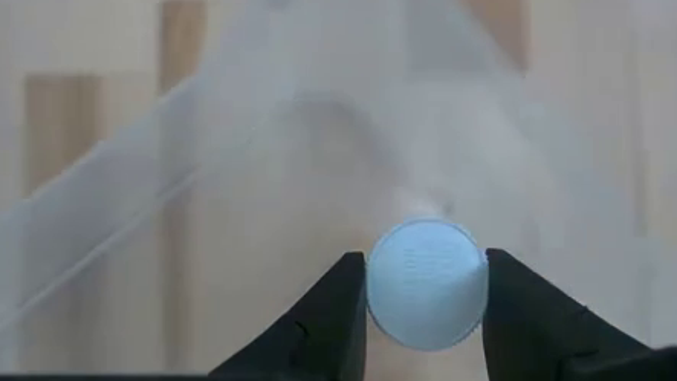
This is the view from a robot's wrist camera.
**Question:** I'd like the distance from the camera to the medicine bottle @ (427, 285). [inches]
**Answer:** The camera is 4.1 inches from the medicine bottle @ (427, 285).

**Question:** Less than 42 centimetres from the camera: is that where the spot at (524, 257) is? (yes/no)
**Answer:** Yes.

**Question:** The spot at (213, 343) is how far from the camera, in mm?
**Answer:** It's 169 millimetres away.

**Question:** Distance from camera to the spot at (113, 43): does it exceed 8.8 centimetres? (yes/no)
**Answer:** Yes.

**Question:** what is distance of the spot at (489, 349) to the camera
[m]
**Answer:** Depth: 0.080 metres.

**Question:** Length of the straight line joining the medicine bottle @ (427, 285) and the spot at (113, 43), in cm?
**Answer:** Straight line: 13.7 centimetres.

